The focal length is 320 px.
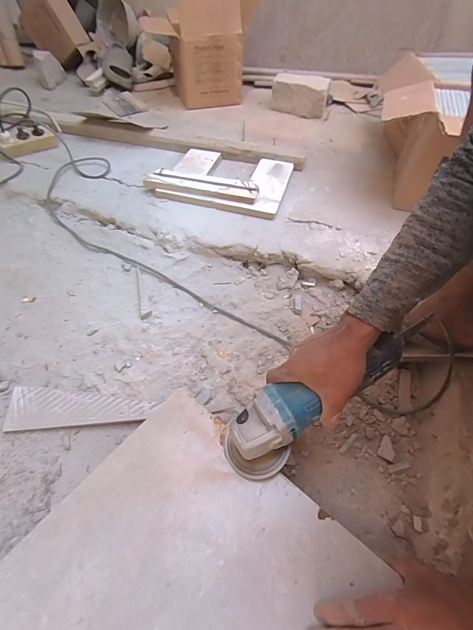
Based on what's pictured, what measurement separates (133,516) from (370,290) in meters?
0.391

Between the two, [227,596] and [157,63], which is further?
[157,63]

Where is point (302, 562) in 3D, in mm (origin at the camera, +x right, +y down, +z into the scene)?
(74, 280, 367)

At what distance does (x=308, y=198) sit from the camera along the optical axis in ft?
2.805

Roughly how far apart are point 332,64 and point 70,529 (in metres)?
1.867

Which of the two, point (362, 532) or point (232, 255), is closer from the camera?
point (362, 532)

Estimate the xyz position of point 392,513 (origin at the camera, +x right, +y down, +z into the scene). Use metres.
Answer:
(0.227, 0.288, 0.473)

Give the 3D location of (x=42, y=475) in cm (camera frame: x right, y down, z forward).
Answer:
(-30.3, 25.1, 49.7)

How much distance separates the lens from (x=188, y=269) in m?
0.746

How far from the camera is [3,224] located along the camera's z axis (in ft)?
2.693

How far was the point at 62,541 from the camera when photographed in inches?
14.85

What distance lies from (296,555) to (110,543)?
8.54 inches

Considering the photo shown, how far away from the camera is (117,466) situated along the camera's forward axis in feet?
1.408

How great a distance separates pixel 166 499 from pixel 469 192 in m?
0.482

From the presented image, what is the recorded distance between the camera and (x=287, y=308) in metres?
0.697

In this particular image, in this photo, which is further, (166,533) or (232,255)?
(232,255)

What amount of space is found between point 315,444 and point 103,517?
0.331 meters

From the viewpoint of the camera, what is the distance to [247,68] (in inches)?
55.96

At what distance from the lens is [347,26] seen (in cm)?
134.3

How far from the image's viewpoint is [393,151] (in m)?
1.046

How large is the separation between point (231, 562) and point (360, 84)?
1.666 m

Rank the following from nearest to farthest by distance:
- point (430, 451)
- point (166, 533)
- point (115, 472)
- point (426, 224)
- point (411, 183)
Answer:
point (426, 224)
point (166, 533)
point (115, 472)
point (430, 451)
point (411, 183)

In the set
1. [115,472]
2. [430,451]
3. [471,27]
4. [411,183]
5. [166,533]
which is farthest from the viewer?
[471,27]
